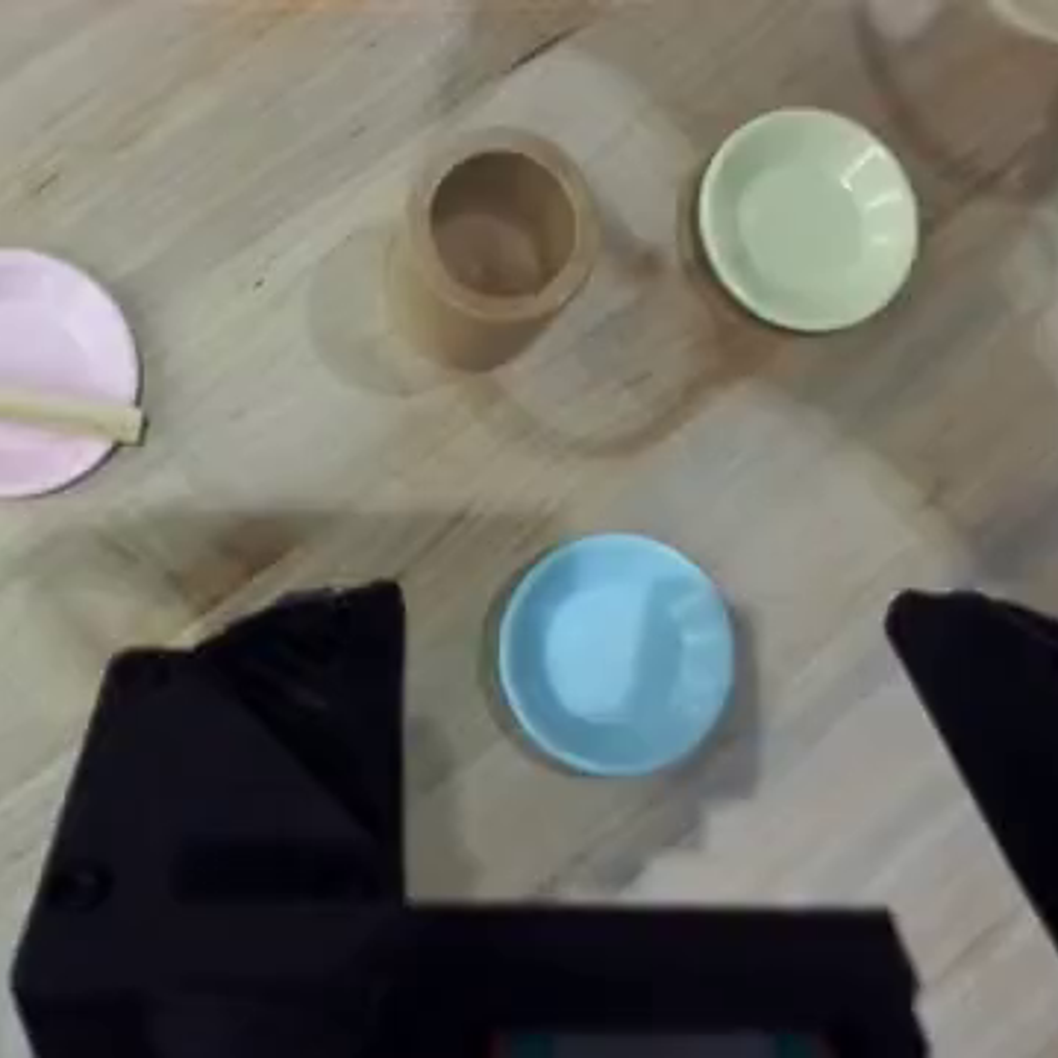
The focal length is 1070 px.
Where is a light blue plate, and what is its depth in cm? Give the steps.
Pixel: (615, 645)
Edges: (615, 536), (615, 774)
Size in the image = 774 - 536 = 238 px
True size ≈ 7.8 cm
Depth = focal length * true size / size in the image = 1070 * 7.8 / 238 = 35.1 cm
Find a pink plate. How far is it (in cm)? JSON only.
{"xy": [1, 318], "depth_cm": 34.2}
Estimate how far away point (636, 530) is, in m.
0.367
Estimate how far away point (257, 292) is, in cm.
35.8
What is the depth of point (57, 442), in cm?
33.7
